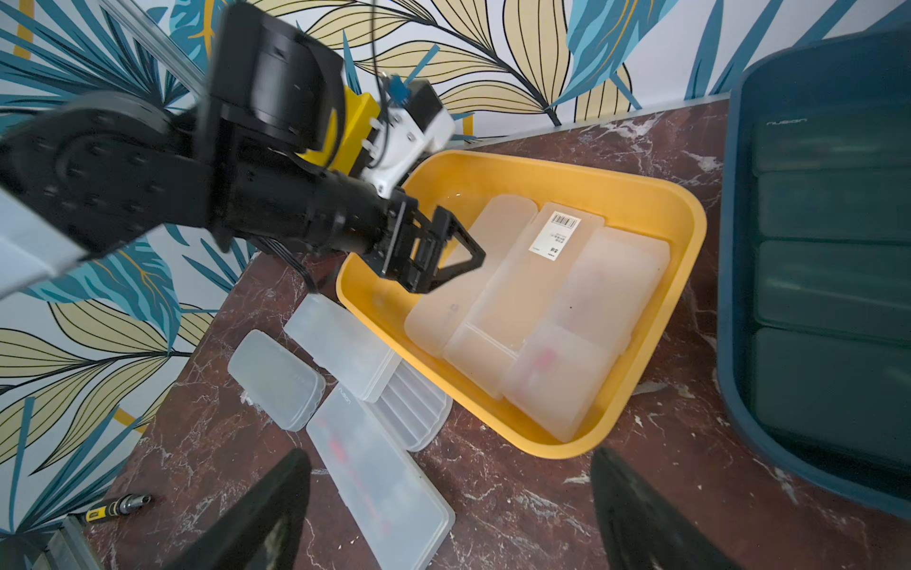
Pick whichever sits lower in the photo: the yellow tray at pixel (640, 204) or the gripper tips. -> The gripper tips
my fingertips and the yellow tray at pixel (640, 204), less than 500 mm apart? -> Yes
